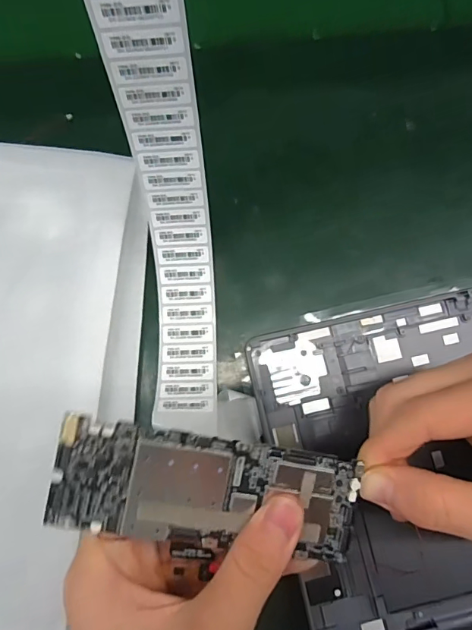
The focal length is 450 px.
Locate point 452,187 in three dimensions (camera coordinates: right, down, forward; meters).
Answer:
(0.136, -0.080, 0.285)

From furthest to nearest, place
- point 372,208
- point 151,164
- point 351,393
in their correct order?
1. point 372,208
2. point 351,393
3. point 151,164

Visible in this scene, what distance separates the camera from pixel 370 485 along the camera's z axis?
18.9 cm

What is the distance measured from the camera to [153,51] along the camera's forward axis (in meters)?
0.176

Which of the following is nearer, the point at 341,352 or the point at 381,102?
the point at 341,352

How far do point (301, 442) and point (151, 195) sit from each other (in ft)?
0.514

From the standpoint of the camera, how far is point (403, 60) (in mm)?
309

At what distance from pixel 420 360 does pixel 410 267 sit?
0.191 feet

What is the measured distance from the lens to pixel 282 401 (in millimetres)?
255

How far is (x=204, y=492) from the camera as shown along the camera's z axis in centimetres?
18.3

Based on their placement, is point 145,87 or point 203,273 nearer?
point 145,87

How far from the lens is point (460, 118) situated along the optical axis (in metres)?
0.294

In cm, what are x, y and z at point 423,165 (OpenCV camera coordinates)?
(11.9, -9.5, 28.8)

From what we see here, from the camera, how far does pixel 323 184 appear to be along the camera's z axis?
280 mm

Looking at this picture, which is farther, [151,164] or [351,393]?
[351,393]

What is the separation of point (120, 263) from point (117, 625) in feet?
0.593

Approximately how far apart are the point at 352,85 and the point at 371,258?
0.119 meters

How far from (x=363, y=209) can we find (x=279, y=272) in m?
0.065

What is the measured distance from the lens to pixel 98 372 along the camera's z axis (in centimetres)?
26.1

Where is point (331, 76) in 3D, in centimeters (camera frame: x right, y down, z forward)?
(6.4, -15.9, 30.3)

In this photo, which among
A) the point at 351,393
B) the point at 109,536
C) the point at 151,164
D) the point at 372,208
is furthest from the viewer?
the point at 372,208

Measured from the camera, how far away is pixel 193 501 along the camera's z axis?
0.182 metres

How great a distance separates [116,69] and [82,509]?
175 millimetres
